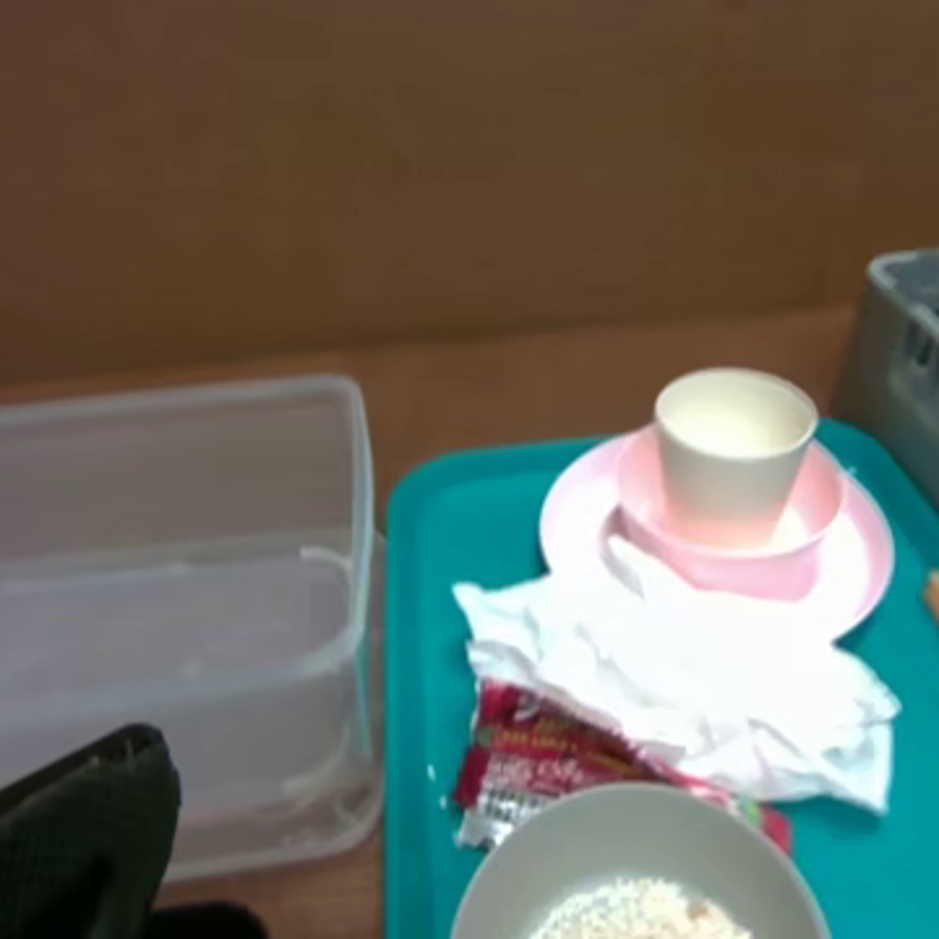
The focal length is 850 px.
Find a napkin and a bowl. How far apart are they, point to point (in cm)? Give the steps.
Napkin: pixel (742, 700), depth ≈ 35.2 cm
Bowl: pixel (629, 830), depth ≈ 31.4 cm
Difference in the image plane ≈ 6.2 cm
Depth difference = 35.2 - 31.4 = 3.8 cm
Distance = sqrt(difference in the image plane^2 + depth difference^2) = sqrt(6.2^2 + 3.8^2) = 7.3 cm
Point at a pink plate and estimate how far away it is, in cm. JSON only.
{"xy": [838, 601], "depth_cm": 42.1}
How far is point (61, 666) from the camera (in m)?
0.408
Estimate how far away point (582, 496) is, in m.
0.493
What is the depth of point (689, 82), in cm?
58.2
